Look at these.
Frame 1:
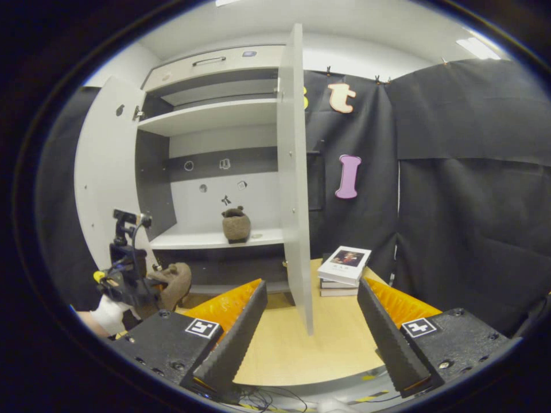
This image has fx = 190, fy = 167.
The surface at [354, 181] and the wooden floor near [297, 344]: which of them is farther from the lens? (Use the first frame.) Between the surface at [354, 181] and the wooden floor near [297, 344], the object deeper in the scene is the surface at [354, 181].
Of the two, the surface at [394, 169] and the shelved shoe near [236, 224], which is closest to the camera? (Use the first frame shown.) Of the two, the surface at [394, 169] and the shelved shoe near [236, 224], the one nearest the camera is the shelved shoe near [236, 224].
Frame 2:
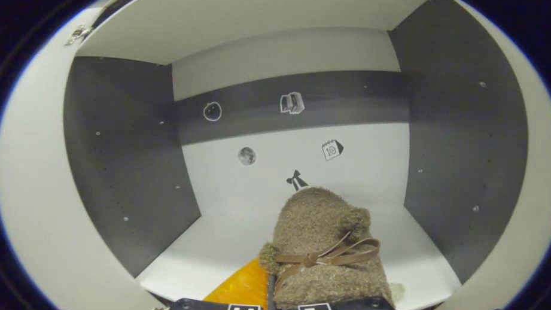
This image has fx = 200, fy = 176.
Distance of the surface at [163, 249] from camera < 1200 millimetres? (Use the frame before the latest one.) yes
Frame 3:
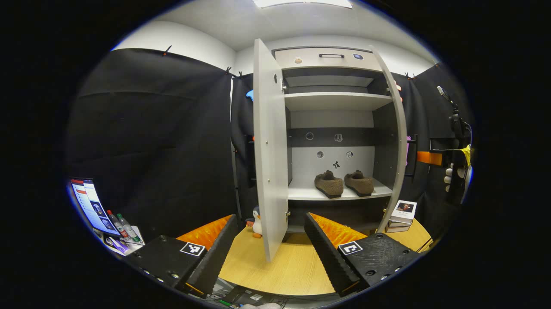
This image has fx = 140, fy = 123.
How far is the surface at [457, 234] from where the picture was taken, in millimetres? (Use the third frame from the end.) The distance between the lens and the surface at [457, 234] is 542 millimetres.
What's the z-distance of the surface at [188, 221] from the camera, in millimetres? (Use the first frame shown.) Seen from the camera, the surface at [188, 221] lies at a depth of 777 millimetres.
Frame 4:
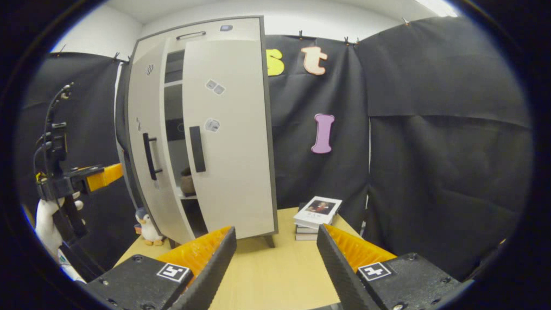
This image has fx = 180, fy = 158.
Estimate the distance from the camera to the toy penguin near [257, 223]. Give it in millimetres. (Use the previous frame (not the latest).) Relative to the camera, the toy penguin near [257, 223] sits at a depth of 672 millimetres.
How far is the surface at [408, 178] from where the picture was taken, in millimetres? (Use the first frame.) Measured from the camera, the surface at [408, 178] is 907 millimetres away.
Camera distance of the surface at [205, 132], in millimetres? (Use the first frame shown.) Along the camera's viewing axis, the surface at [205, 132] is 695 millimetres out.
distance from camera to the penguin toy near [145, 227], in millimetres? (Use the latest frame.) In camera coordinates, the penguin toy near [145, 227] has a depth of 550 millimetres.
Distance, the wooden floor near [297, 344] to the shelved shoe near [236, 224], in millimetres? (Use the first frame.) The real-world distance between the wooden floor near [297, 344] and the shelved shoe near [236, 224] is approximately 450 millimetres.
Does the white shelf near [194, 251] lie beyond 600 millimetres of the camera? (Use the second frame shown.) no
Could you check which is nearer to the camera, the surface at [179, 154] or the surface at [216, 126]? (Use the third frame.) The nearer to the camera, of the surface at [179, 154] and the surface at [216, 126], is the surface at [179, 154].
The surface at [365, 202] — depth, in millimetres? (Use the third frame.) The distance between the camera and the surface at [365, 202] comes out to 646 millimetres.
